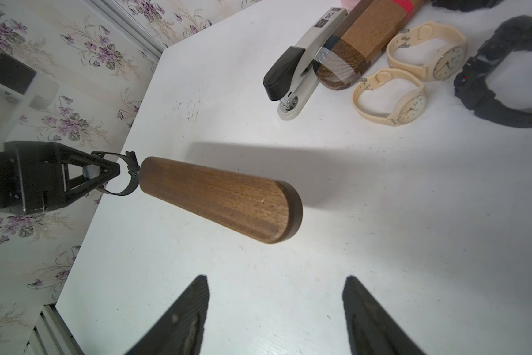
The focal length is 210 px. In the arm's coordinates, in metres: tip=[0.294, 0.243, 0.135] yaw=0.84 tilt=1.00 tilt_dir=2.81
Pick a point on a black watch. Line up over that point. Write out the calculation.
Black watch: at (461, 3)
Going straight down, the gripper lands at: (343, 279)
Error right in the picture ≈ 0.153 m
Error up in the picture ≈ 0.239 m
Picture right, in the arm's axes = (cos(yaw), sin(yaw)) = (cos(0.84), sin(0.84)) = (0.667, 0.745)
Picture up, in the arm's axes = (-sin(yaw), cos(yaw)) = (-0.745, 0.667)
Move = error right × picture right + error up × picture up = 0.153 × (0.667, 0.745) + 0.239 × (-0.745, 0.667) = (-0.076, 0.273) m
Target = tip + move = (0.294, 0.243) + (-0.076, 0.273) = (0.218, 0.516) m
Length of the move = √((-0.076)² + 0.273²) = 0.283 m
Already lined up (within 0.02 m)? 0.283 ≥ 0.02, so no
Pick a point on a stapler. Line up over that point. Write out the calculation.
Stapler: at (292, 82)
Going straight down, the gripper lands at: (343, 279)
Error right in the picture ≈ -0.027 m
Error up in the picture ≈ 0.211 m
Picture right, in the arm's axes = (cos(yaw), sin(yaw)) = (cos(0.84), sin(0.84)) = (0.667, 0.745)
Picture up, in the arm's axes = (-sin(yaw), cos(yaw)) = (-0.745, 0.667)
Move = error right × picture right + error up × picture up = -0.027 × (0.667, 0.745) + 0.211 × (-0.745, 0.667) = (-0.175, 0.121) m
Target = tip + move = (0.294, 0.243) + (-0.175, 0.121) = (0.119, 0.364) m
Length of the move = √((-0.175)² + 0.121²) = 0.213 m
Already lined up (within 0.02 m)? 0.213 ≥ 0.02, so no
